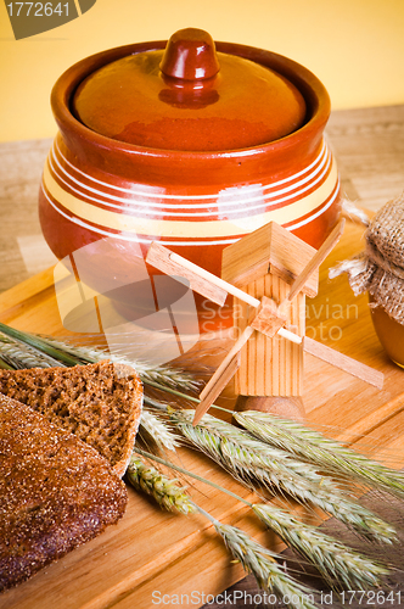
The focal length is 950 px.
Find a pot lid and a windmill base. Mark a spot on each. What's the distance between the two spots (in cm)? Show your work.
Pot lid: pixel (189, 99), depth ≈ 63.6 cm
Windmill base: pixel (273, 406), depth ≈ 61.4 cm
Gap across the image ≈ 21.1 cm
Depth gap = 63.6 − 61.4 = 2.2 cm
Straight-line distance = √(gap across the image² + depth gap²) = √(21.1² + 2.2²) = 21.2 cm
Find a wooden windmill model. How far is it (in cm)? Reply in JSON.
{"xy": [265, 316], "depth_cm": 55.7}
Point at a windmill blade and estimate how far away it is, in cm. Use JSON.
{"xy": [222, 375], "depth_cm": 56.0}
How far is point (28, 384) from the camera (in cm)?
61.5
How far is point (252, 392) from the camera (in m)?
0.60
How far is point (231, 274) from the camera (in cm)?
57.2
